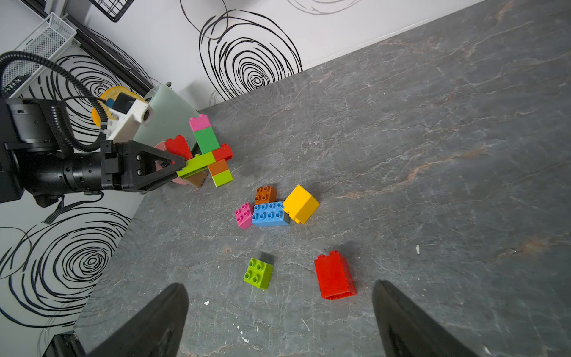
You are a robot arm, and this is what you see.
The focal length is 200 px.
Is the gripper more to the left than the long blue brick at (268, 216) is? No
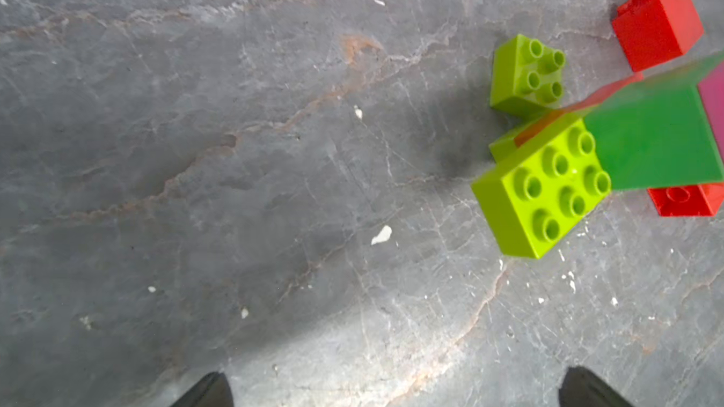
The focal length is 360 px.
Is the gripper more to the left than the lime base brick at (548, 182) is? Yes
